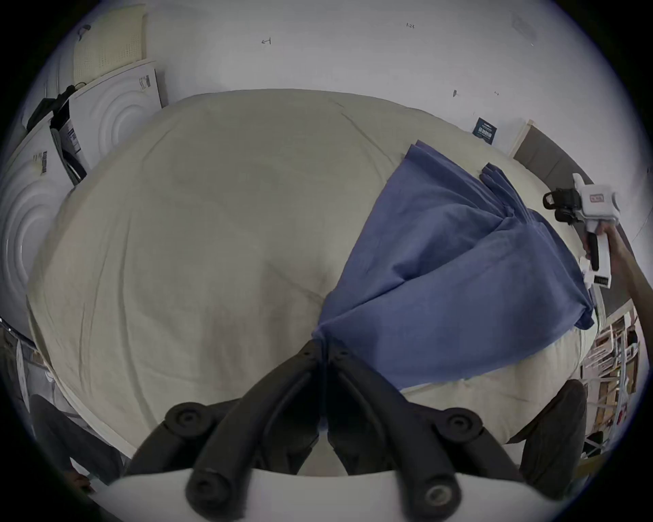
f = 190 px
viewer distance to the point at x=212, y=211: 7 in
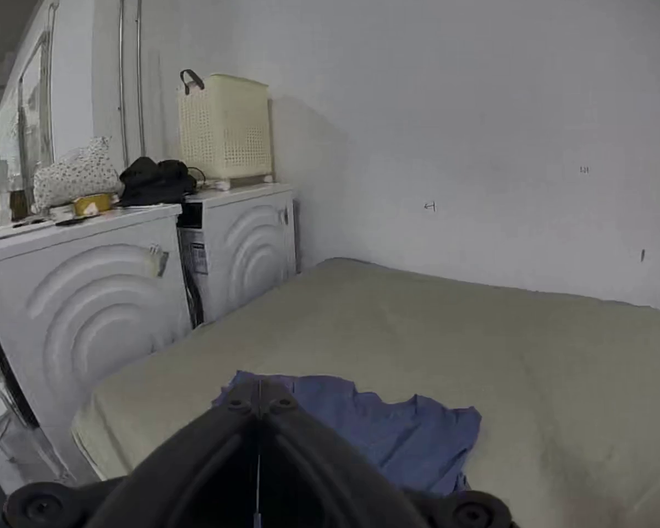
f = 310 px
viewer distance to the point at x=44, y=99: 57 in
